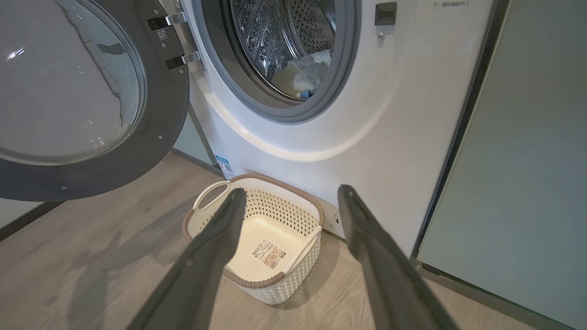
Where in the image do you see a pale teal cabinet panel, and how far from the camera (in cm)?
[527, 183], 23.8 cm

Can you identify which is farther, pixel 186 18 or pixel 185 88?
pixel 185 88

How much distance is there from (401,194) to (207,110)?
47.8cm

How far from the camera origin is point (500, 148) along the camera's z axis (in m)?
0.235

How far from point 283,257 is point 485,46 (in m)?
0.525

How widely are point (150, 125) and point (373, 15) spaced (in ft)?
1.488

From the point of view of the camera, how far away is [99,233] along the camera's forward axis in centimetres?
73.8

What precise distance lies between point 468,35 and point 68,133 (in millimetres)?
603

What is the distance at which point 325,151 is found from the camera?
413mm

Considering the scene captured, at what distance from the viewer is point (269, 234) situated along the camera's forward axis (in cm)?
60.7

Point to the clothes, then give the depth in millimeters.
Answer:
[307, 75], 549 millimeters

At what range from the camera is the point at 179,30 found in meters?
0.436

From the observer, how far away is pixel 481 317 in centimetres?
40.3

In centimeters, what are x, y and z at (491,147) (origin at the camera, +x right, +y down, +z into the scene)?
(22.1, -2.0, 23.9)

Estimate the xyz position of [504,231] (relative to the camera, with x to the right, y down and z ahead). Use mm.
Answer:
(283, 88, 286)

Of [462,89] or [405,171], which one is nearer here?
[462,89]

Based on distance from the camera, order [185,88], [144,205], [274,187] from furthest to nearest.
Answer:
[144,205]
[274,187]
[185,88]

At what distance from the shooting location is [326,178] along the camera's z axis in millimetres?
442

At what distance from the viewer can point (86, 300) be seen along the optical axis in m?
0.539
